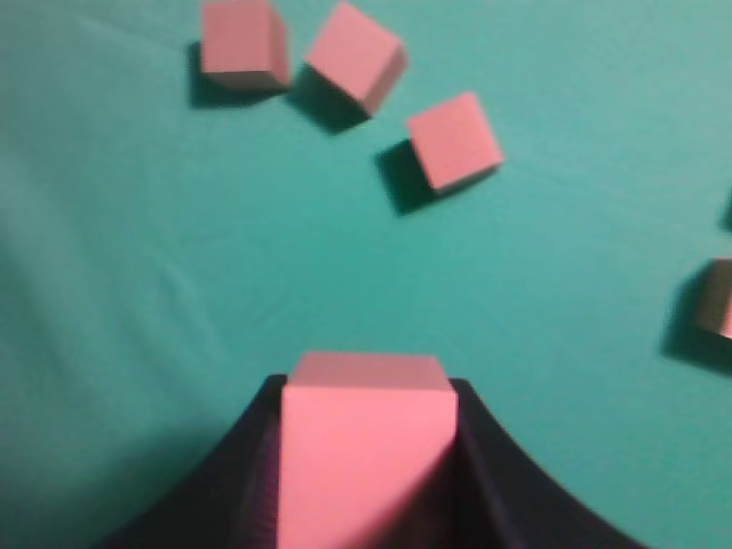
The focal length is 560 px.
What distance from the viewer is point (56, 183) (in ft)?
0.96

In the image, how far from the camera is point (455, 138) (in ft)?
0.75

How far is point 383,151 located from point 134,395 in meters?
0.17

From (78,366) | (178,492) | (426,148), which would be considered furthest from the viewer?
(78,366)

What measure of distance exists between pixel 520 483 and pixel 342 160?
20.3cm

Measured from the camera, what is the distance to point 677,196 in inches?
9.45

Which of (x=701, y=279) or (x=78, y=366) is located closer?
(x=701, y=279)

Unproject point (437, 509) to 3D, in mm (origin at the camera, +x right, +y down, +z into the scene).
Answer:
(12, 45, 100)

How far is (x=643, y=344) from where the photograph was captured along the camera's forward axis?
9.56 inches

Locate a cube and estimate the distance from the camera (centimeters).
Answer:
(366, 447), 9.9 centimeters

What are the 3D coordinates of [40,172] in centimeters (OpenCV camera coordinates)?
(-17.0, -4.2, 29.4)

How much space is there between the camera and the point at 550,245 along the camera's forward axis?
0.817 feet

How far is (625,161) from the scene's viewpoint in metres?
0.24

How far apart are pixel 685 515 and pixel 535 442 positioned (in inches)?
2.66

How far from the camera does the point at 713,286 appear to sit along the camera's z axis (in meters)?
0.23

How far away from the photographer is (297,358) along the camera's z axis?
0.27 m

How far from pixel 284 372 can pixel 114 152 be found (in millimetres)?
140

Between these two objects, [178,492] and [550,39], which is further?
[550,39]
